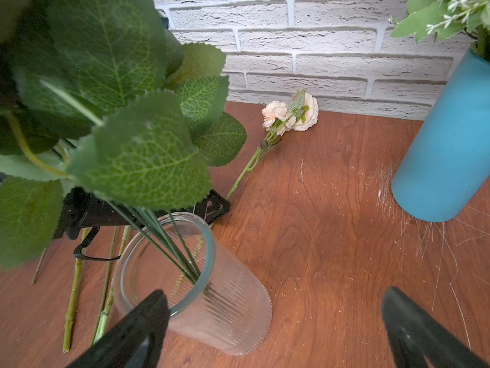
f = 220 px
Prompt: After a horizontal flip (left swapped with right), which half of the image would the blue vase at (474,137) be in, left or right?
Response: Left

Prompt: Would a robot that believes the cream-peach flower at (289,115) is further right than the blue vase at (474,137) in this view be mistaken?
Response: Yes

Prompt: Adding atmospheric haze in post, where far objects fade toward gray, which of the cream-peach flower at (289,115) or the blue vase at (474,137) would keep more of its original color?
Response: The blue vase

